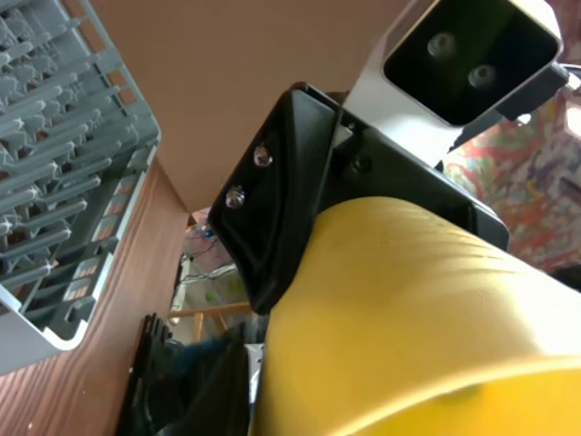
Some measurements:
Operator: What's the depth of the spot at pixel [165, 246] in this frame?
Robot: Close to 79.1 cm.
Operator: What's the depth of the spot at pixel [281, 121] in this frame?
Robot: Close to 13.4 cm.
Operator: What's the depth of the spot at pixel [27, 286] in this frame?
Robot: Close to 40.2 cm.
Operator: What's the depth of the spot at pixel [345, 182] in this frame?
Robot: Close to 15.9 cm.
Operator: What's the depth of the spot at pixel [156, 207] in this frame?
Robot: Close to 81.0 cm.
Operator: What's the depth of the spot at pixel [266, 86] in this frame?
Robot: Close to 81.0 cm.
